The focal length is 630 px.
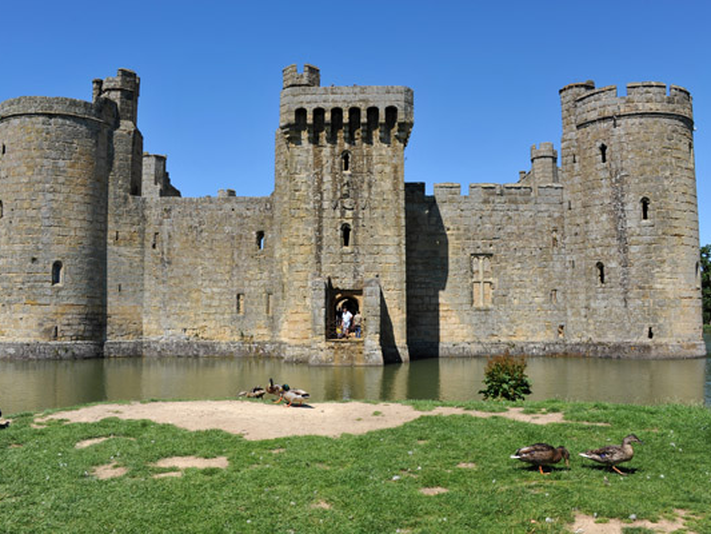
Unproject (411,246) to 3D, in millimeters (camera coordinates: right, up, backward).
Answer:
(2473, 916, -28067)

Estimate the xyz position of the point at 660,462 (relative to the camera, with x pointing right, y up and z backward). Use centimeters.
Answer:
(378, -242, -794)

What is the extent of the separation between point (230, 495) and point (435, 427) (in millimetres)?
4219

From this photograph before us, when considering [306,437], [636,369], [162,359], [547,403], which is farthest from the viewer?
[162,359]

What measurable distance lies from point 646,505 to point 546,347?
22250 millimetres

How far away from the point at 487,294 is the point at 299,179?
9788mm

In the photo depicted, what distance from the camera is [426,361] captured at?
26361 mm

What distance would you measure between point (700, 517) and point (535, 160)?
2914 cm

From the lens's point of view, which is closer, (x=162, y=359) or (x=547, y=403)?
(x=547, y=403)

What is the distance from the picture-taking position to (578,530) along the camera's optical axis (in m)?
5.87

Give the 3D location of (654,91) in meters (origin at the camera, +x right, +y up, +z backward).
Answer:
(12.34, 7.25, -26.49)

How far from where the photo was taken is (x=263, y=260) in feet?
93.9

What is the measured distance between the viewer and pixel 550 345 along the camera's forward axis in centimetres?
2801

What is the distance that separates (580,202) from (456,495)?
23.5m

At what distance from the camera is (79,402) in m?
15.0

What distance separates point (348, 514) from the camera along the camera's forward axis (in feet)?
20.7

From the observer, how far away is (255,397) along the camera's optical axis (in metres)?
14.8

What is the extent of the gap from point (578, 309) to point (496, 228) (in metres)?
4.93

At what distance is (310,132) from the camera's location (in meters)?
26.0

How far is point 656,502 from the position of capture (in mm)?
6544

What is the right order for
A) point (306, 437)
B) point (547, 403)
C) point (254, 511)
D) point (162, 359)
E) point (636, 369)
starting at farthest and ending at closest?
point (162, 359)
point (636, 369)
point (547, 403)
point (306, 437)
point (254, 511)

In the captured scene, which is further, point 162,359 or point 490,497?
point 162,359

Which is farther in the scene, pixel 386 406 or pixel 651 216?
pixel 651 216
